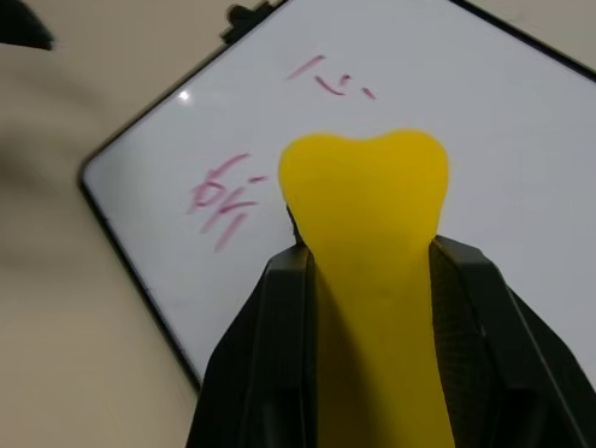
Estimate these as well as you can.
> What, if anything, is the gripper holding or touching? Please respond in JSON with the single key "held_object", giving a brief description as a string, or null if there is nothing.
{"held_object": "yellow object"}
> Is it the surface at (389, 329) or the surface at (540, 382) that's closer to the camera?
the surface at (540, 382)
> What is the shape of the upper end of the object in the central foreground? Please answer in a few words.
Two rounded lobes with a shallow dip between them
> Is the surface at (329, 62) nearer the camera than the surface at (514, 308), or is it the reverse?
the surface at (514, 308)
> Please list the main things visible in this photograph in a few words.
Whiteboard, reddish pen marks, yellow object, black gripper jaws
> depth of the point at (369, 288)
Answer in inches.
around 3.6 inches
